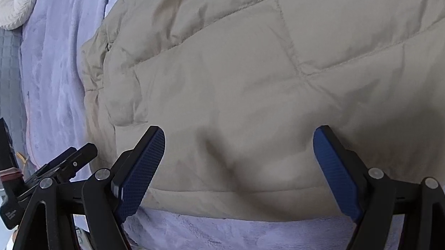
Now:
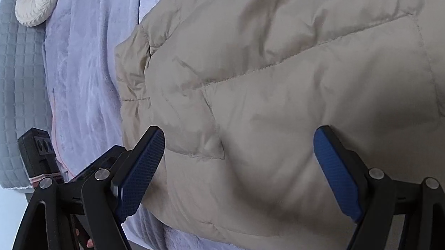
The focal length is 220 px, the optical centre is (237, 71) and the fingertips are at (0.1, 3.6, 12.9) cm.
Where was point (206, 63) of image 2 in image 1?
[135, 47]
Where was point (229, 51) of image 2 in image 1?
[148, 38]
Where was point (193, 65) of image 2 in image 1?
[128, 49]
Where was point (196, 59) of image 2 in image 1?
[130, 44]
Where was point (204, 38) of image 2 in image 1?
[134, 30]
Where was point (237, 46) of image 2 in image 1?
[152, 34]
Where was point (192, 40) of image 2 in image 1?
[128, 32]
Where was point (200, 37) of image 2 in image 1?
[132, 29]
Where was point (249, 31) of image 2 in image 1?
[160, 23]
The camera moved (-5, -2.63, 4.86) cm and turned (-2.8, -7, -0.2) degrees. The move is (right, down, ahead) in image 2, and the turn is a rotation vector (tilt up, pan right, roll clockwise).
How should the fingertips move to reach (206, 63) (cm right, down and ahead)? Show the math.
Same point in image 1: (135, 47)
Lens distortion: too large to triangulate
Depth ~ 15.0 cm
Right of the camera = (x - centre x) * depth / focal length = (206 - 237) * 15.0 / 220 = -2.1 cm
Down from the camera = (y - centre y) * depth / focal length = (63 - 71) * 15.0 / 220 = -0.5 cm
From the fingertips = (right, down, depth) - fingertips = (-2.1, -0.5, 15.0) - (0.1, 3.6, 12.9) = (-2.2, -4.1, 2.1) cm
Is that point where the fingertips would close? no
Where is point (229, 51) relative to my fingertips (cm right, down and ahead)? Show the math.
Same point in image 1: (148, 38)
Lens distortion: too large to triangulate
Depth ~ 13.8 cm
Right of the camera = (x - centre x) * depth / focal length = (229 - 237) * 13.8 / 220 = -0.5 cm
Down from the camera = (y - centre y) * depth / focal length = (51 - 71) * 13.8 / 220 = -1.3 cm
From the fingertips = (right, down, depth) - fingertips = (-0.5, -1.3, 13.8) - (0.1, 3.6, 12.9) = (-0.6, -4.9, 0.9) cm
Is that point where the fingertips would close? no
